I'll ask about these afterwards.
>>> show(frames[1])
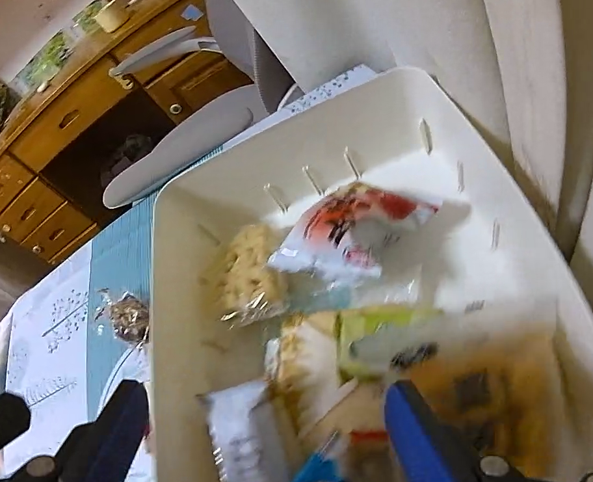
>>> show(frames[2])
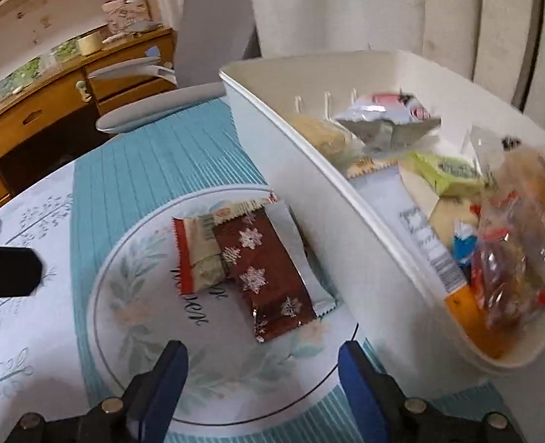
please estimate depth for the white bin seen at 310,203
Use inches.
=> approx. 6.8 inches
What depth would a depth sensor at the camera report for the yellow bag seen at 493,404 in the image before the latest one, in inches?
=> approx. 5.9 inches
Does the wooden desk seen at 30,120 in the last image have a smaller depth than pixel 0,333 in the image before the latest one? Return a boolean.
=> false
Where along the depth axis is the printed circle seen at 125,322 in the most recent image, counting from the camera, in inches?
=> approx. 7.1 inches
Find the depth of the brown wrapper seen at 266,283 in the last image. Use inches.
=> approx. 6.9 inches
